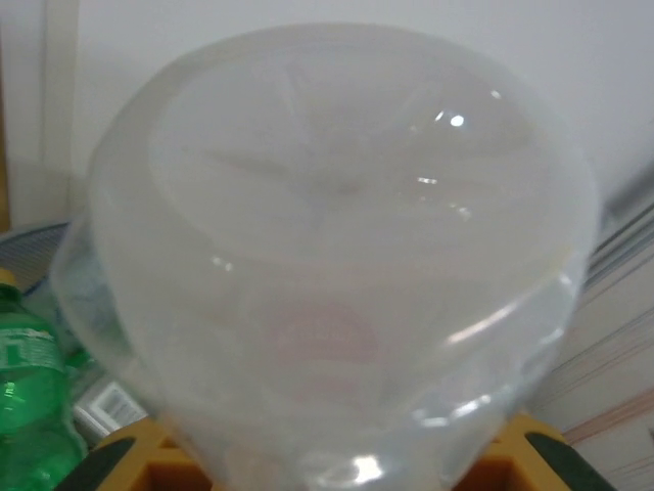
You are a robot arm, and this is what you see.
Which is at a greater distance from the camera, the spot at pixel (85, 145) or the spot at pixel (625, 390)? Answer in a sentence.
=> Between the spot at pixel (85, 145) and the spot at pixel (625, 390), the greater distance from the camera belongs to the spot at pixel (625, 390).
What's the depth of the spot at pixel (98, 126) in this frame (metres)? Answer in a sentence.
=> Seen from the camera, the spot at pixel (98, 126) lies at a depth of 0.473 m.
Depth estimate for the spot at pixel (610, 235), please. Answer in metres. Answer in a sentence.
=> In camera coordinates, the spot at pixel (610, 235) has a depth of 0.787 m.
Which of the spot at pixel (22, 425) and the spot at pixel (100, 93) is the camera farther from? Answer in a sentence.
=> Between the spot at pixel (22, 425) and the spot at pixel (100, 93), the more distant from the lens is the spot at pixel (100, 93).
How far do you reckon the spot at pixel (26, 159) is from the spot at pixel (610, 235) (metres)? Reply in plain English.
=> Straight-line distance, the spot at pixel (26, 159) to the spot at pixel (610, 235): 0.989 m.
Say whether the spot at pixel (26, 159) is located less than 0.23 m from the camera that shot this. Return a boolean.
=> False
